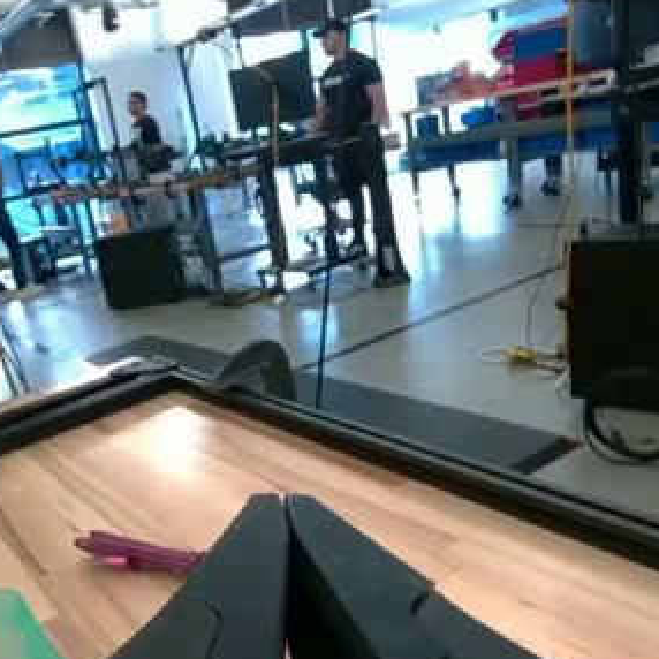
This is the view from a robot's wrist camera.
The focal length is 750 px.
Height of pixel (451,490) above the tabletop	0.0 centimeters.
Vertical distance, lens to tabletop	25.5 centimeters.
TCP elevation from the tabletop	19.9 centimeters.
